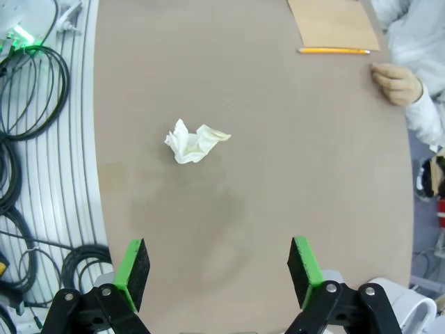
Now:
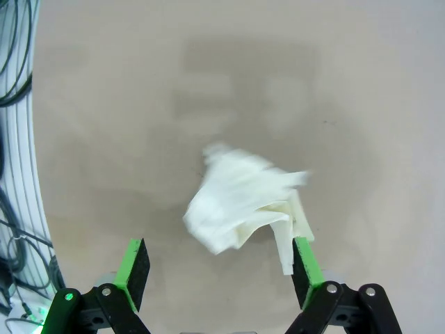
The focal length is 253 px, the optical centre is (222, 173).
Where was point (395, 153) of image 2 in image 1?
[263, 102]
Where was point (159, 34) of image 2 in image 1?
[158, 73]
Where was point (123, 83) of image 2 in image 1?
[145, 93]
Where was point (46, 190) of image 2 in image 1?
[99, 151]
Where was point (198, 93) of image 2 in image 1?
[177, 93]
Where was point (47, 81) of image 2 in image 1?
[103, 95]
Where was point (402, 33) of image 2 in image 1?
[254, 55]
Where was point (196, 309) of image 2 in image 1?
[190, 205]
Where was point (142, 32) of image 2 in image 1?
[150, 73]
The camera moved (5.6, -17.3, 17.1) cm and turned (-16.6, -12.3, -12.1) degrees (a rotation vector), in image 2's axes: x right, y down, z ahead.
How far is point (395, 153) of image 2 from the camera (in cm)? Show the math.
Match in image 1: (263, 102)
Lens distortion: too large to triangulate
Depth ≈ 14.0 cm
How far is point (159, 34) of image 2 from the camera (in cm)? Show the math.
Match in image 1: (158, 73)
Lens distortion: too large to triangulate
Depth ≈ 13.1 cm
